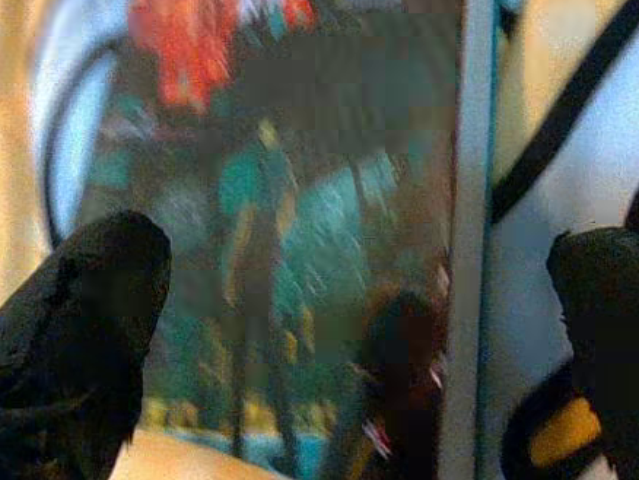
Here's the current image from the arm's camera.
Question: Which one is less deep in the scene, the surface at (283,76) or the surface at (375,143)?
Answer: the surface at (375,143)

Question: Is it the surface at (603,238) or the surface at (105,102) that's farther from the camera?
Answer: the surface at (105,102)

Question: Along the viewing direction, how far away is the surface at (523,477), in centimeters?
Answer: 11.3 cm

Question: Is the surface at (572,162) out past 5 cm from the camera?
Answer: yes

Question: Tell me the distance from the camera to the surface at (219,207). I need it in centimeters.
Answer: 15.0 cm

